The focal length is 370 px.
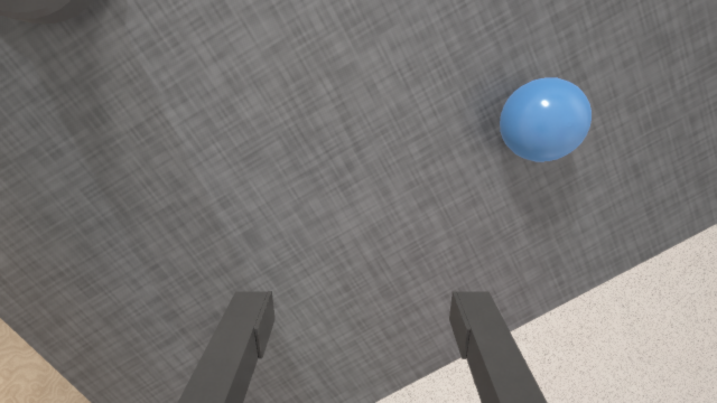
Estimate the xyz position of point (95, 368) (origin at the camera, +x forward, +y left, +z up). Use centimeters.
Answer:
(31.2, 22.4, -14.3)

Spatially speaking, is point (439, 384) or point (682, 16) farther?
point (439, 384)

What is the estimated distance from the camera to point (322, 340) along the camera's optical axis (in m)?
0.325

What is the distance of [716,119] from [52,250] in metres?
0.534

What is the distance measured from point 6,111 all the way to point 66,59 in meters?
0.056

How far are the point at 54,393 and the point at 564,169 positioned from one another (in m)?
0.529

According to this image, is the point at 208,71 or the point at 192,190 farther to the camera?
the point at 192,190

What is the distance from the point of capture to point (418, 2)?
25.3cm

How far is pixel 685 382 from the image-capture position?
1.517 meters

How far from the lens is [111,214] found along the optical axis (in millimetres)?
276

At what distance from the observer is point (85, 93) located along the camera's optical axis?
25.0 cm

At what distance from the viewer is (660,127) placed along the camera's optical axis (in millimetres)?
295

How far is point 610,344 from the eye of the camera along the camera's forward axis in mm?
1422

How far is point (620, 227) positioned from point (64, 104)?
44.3 cm

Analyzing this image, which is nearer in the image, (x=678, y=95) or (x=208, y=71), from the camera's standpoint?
(x=208, y=71)

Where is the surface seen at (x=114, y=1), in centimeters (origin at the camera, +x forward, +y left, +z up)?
(23.6, 15.7, 12.9)

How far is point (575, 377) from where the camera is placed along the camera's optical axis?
1.456 metres
